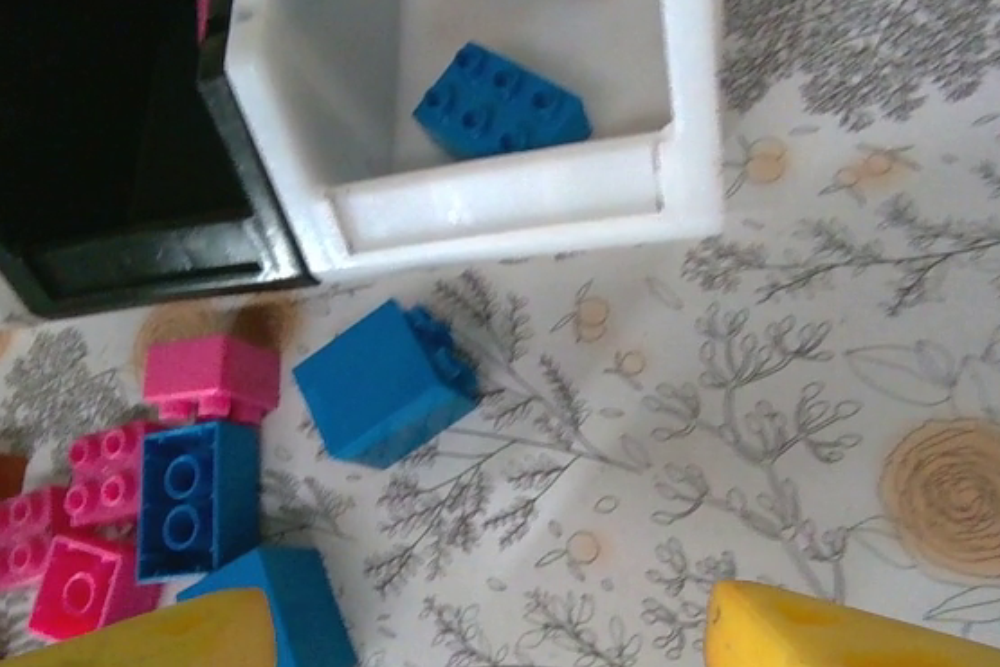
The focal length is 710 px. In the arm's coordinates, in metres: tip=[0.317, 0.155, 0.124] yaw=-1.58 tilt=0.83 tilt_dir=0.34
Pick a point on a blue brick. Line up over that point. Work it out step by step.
Blue brick: pixel (200, 469)
Spot straight below the gripper: (630, 602)
Gap right in the picture ≈ -0.129 m
Gap up in the picture ≈ 0.043 m
Picture right, in the arm's axes = (cos(yaw), sin(yaw)) = (cos(-1.58), sin(-1.58)) = (-0.009, -1.000)
Picture up, in the arm's axes = (-sin(yaw), cos(yaw)) = (1.000, -0.009)
Move = gap right × picture right + gap up × picture up = -0.129 × (-0.009, -1.000) + 0.043 × (1.000, -0.009) = (0.044, 0.129) m
Goal = tip + move = (0.317, 0.155) + (0.044, 0.129) = (0.361, 0.284) m
Distance to move = √(0.044² + 0.129²) = 0.136 m
Already lined up (within 0.02 m)? 0.136 ≥ 0.02, so no
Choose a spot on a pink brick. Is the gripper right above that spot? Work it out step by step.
Pink brick: pixel (217, 375)
Spot straight below the gripper: (630, 602)
Gap right in the picture ≈ -0.117 m
Gap up in the picture ≈ 0.069 m
Picture right, in the arm's axes = (cos(yaw), sin(yaw)) = (cos(-1.58), sin(-1.58)) = (-0.009, -1.000)
Picture up, in the arm's axes = (-sin(yaw), cos(yaw)) = (1.000, -0.009)
Move = gap right × picture right + gap up × picture up = -0.117 × (-0.009, -1.000) + 0.069 × (1.000, -0.009) = (0.070, 0.116) m
Goal = tip + move = (0.317, 0.155) + (0.070, 0.116) = (0.387, 0.271) m
Distance to move = √(0.070² + 0.116²) = 0.135 m
Lined up (within 0.02 m)? 0.135 ≥ 0.02, so no
